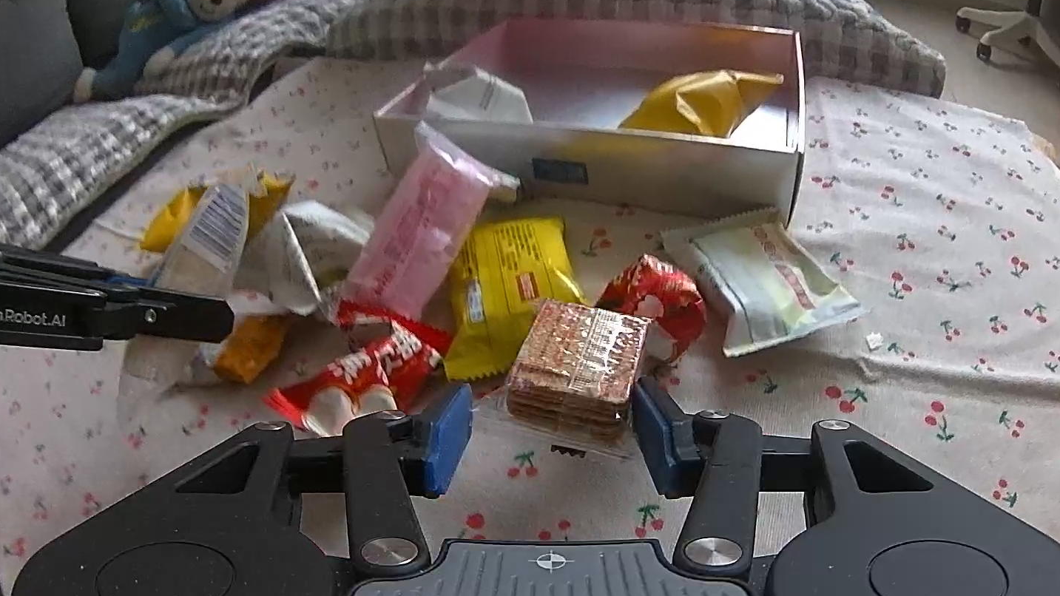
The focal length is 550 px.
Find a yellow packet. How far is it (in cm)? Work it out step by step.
Pixel: (508, 265)
Edge pixels: (453, 308), (574, 278)
Size in the image = sqrt((574 - 453)**2 + (308 - 278)**2) = 125 px
True size ~ 5.1 cm
Depth = focal length * true size / size in the image = 550 * 5.1 / 125 = 22.4 cm
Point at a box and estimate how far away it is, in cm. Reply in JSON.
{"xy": [582, 75], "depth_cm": 44.8}
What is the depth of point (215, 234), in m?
0.195
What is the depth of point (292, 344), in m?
0.253
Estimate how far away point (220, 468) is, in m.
0.072
